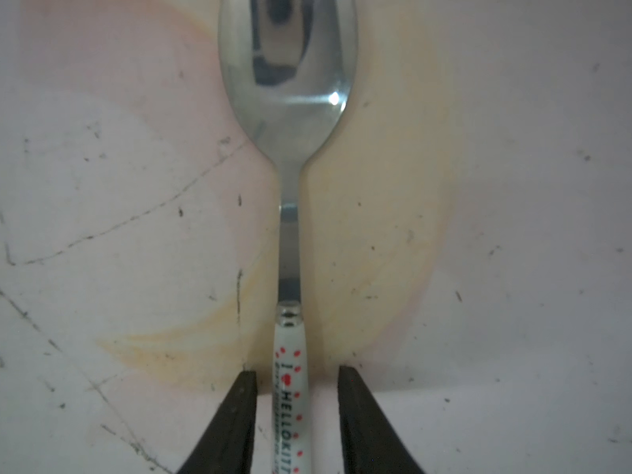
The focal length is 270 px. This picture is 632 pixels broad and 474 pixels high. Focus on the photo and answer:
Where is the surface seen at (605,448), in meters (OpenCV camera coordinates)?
(0.108, 0.074, 0.111)

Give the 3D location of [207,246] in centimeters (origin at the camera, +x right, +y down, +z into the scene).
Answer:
(-3.7, 0.3, 8.7)

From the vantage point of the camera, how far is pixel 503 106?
0.278 feet

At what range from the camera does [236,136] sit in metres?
0.081

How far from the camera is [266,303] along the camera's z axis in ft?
0.303

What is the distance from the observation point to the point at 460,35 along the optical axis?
8.0 centimetres

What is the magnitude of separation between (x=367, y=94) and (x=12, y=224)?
124mm

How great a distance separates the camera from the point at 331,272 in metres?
0.092

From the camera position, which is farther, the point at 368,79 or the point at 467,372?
the point at 467,372

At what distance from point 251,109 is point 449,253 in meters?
0.077

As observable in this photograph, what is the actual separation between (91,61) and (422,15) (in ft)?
0.327

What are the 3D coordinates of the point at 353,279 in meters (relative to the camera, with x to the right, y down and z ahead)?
(0.012, 0.013, 0.093)

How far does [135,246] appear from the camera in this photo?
0.086 meters

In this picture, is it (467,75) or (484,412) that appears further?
(484,412)

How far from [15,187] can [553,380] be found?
197 mm

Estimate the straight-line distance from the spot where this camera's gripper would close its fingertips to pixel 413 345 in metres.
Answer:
0.044

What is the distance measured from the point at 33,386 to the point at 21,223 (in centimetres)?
5.9

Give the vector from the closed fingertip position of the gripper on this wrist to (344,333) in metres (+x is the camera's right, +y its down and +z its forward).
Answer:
(0.017, -0.017, 0.000)

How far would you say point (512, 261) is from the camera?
9.5 centimetres

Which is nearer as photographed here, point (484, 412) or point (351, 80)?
point (351, 80)

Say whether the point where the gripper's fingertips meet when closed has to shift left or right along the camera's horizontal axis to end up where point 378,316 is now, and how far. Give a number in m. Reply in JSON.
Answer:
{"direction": "right", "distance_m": 0.029}

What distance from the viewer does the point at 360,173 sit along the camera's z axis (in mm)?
86

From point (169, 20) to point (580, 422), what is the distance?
0.190 meters

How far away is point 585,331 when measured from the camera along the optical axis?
0.101 meters

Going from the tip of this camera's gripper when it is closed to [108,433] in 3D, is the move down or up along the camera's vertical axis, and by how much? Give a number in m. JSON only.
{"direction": "down", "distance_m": 0.023}
